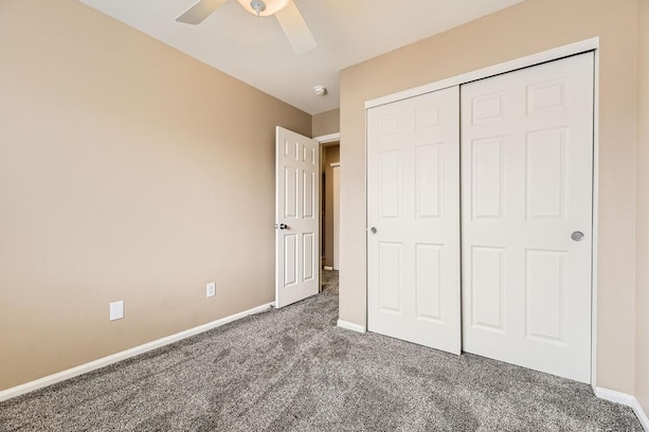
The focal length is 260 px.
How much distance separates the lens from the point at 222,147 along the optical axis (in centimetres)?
258

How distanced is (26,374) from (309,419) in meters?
1.65

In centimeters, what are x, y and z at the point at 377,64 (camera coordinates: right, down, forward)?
(46, -132, 230)

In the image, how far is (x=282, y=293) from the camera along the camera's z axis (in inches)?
115

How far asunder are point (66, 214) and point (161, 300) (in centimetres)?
88

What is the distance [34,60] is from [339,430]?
8.64 feet

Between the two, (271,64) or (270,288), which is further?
(270,288)

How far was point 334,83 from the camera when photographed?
276 centimetres

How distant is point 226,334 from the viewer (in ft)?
7.54

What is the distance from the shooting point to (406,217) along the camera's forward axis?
7.16 ft

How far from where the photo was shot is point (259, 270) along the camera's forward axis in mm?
2920

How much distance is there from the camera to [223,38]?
2.07 metres

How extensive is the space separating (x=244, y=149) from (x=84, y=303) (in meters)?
1.79

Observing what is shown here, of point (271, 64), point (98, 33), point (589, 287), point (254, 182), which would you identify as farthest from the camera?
point (254, 182)

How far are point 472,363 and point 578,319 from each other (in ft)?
2.22

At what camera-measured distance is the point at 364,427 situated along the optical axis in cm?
125

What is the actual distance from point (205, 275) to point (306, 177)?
1.60 m

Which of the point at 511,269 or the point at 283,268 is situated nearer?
the point at 511,269

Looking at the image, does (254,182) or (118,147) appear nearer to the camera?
(118,147)

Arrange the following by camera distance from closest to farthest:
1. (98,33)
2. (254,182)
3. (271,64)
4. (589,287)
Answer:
(589,287) < (98,33) < (271,64) < (254,182)

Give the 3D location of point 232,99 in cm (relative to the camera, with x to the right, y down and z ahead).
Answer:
(-92, -116, 265)

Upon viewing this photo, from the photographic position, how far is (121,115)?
1.91 meters

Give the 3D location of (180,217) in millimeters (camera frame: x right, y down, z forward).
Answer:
(-1224, 14, 2257)
